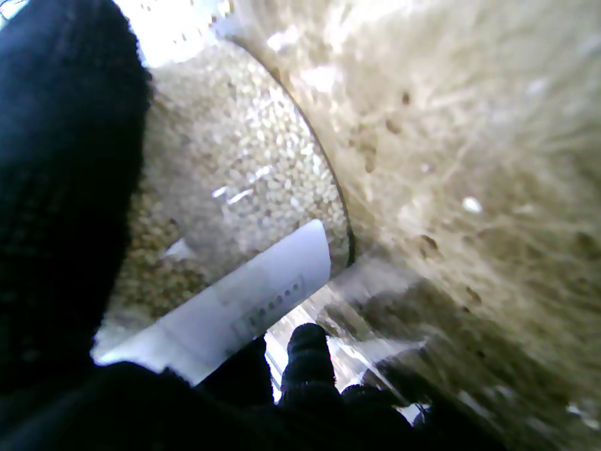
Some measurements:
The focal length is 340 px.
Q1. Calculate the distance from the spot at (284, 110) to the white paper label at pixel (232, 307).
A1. Approx. 48 millimeters

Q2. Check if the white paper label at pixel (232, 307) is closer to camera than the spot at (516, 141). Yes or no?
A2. No

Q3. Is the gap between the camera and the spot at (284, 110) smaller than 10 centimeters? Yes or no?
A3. Yes

